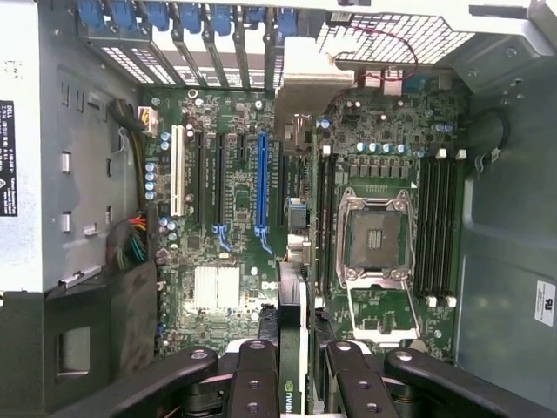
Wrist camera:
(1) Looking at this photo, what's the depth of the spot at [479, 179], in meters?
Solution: approx. 0.332 m
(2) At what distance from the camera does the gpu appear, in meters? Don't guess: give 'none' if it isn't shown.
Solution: approx. 0.128 m
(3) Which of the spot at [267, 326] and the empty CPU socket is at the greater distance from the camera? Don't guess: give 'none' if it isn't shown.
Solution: the empty CPU socket
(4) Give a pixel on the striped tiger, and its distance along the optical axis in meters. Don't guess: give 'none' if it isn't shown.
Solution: none
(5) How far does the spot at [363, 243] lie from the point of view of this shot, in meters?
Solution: approx. 0.348 m
